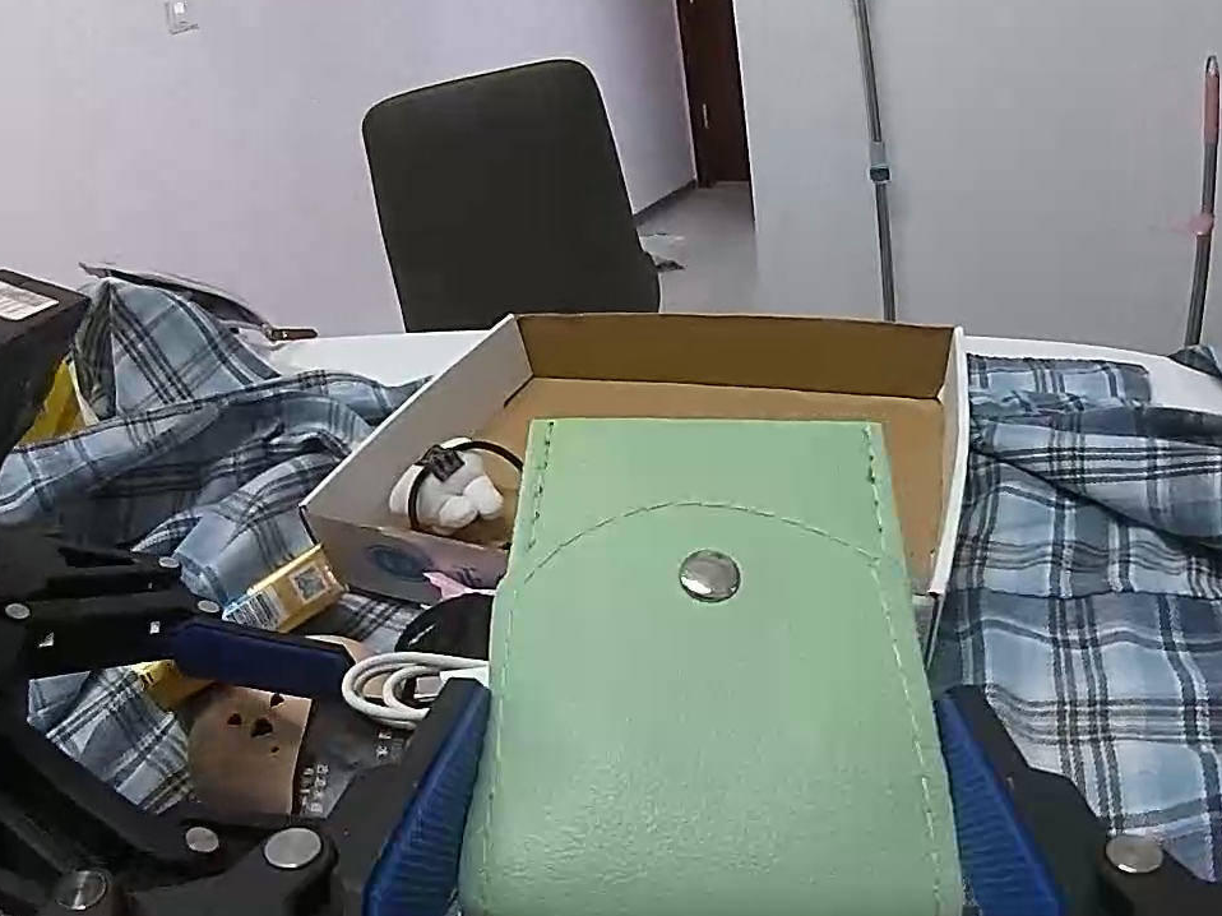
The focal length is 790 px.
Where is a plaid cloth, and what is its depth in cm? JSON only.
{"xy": [1221, 620], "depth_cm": 23.6}
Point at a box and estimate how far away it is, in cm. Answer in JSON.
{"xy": [902, 379], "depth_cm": 36.9}
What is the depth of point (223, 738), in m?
0.22
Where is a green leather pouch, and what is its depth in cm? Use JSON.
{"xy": [697, 764], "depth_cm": 10.6}
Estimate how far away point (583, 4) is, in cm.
290.3
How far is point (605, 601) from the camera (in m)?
0.12
